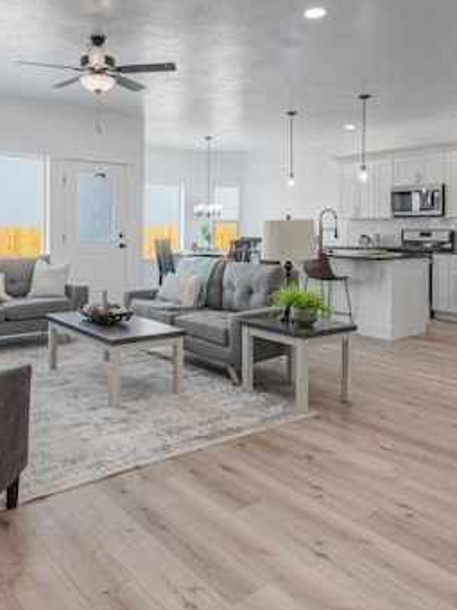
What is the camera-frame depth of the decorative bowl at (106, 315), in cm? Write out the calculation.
Opposite edges: (80, 312), (132, 312)
Physical size across the line of sight ≈ 40.1 cm
Size in pixels = 132 - 80 = 52 px
Focal length ≈ 530 px
Distance = focal length × physical size / size in pixels = 530 × 40.1 / 52 = 408.7 cm
